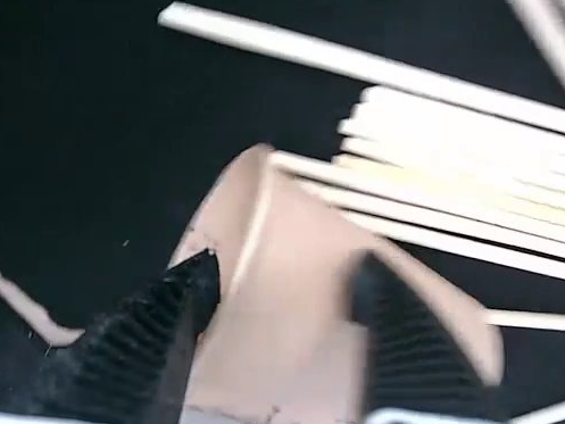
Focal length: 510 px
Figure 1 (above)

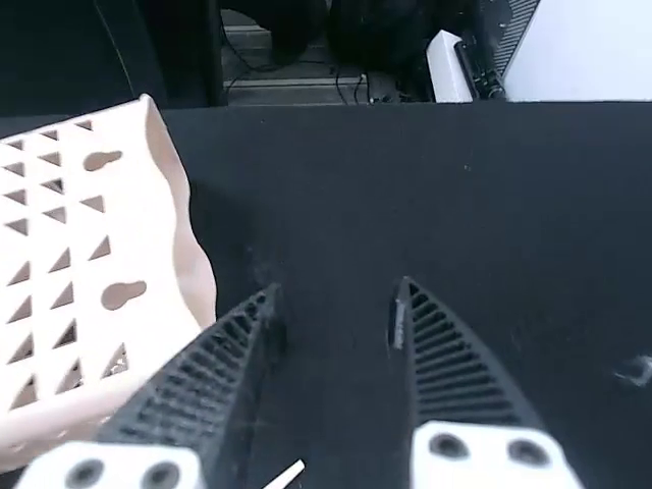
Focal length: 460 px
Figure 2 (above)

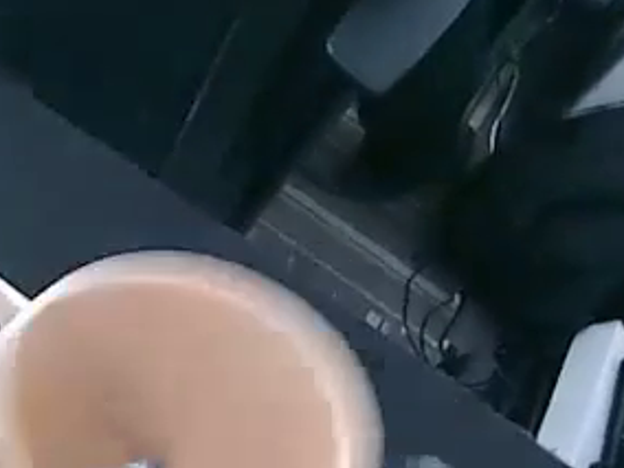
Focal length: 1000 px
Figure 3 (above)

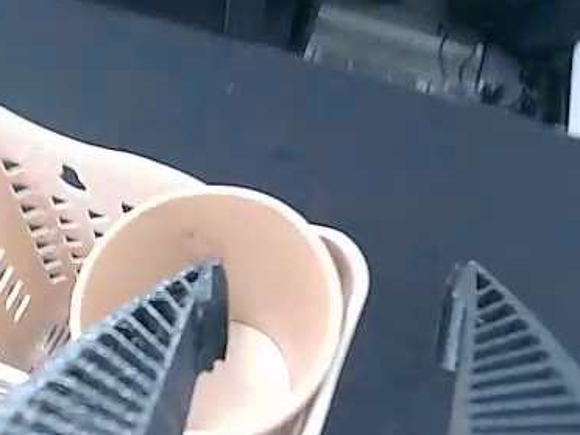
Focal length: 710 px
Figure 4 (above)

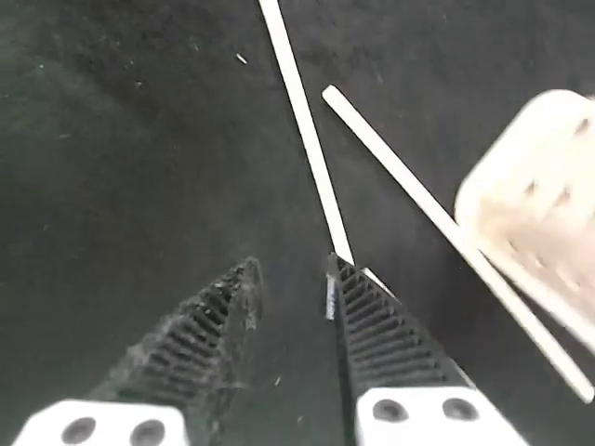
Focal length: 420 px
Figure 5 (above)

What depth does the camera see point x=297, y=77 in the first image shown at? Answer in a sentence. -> It's roughly 158 millimeters from the lens.
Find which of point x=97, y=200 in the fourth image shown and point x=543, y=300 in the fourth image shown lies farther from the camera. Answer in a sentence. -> Point x=543, y=300 in the fourth image shown is deeper.
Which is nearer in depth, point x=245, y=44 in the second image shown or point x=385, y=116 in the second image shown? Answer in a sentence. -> Point x=385, y=116 in the second image shown is the nearer one.
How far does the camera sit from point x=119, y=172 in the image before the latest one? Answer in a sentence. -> Point x=119, y=172 in the image before the latest one sits about 251 millimeters away.
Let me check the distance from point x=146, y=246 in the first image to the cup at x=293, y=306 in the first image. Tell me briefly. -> Roughly 72 millimeters.
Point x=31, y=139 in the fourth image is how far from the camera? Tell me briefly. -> Around 251 millimeters.
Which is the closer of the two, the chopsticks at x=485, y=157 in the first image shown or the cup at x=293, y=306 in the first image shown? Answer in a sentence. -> The cup is in front.
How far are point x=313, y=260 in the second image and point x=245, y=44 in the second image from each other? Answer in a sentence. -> The distance is about 1224 millimeters.
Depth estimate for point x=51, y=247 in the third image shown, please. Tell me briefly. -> Looks like 435 millimeters.
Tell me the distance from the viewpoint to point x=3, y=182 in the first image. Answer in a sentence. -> The camera is 173 millimeters from point x=3, y=182 in the first image.
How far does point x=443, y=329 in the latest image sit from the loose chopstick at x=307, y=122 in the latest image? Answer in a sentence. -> I get 111 millimeters.
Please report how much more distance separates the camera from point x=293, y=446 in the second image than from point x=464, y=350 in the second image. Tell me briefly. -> Something like 106 millimeters.
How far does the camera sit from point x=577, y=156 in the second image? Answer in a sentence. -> That's 286 millimeters.
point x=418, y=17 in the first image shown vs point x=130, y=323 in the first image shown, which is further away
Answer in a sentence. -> Point x=418, y=17 in the first image shown is deeper.
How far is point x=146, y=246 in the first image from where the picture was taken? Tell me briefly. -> Roughly 184 millimeters.
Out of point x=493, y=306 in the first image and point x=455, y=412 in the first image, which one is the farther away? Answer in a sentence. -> Point x=493, y=306 in the first image sits farther back.
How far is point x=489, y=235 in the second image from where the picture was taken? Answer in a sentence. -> I'd estimate 255 millimeters.
